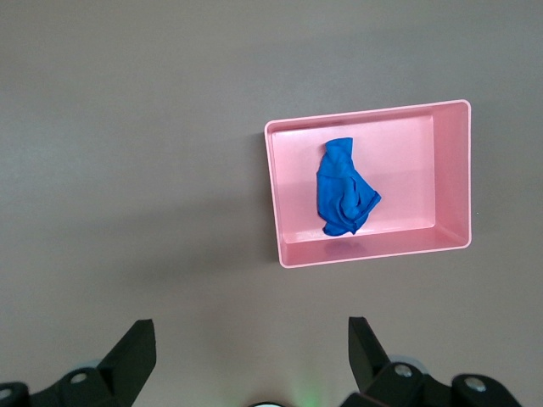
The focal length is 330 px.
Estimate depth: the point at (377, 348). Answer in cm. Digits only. 12.0
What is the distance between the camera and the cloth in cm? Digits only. 58.5
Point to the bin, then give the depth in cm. (276, 203), 56.3 cm
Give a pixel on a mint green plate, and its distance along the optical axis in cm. Not visible.
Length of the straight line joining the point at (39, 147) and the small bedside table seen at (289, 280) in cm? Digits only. Not found.
